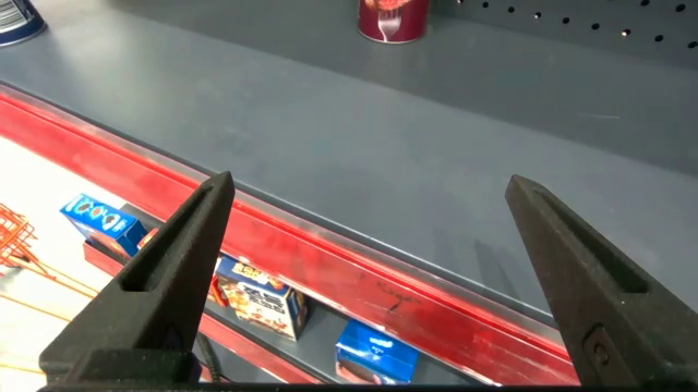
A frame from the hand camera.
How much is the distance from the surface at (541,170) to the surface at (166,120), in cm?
24.3 centimeters
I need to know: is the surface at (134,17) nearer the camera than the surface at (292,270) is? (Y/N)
N
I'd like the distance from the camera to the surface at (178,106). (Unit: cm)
24.5 centimeters
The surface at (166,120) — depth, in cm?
23.6 centimeters
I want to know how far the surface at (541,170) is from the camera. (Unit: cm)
21.8 centimeters
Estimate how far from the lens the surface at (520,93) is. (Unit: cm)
26.6 centimeters
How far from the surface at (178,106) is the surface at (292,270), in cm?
14.2 centimeters
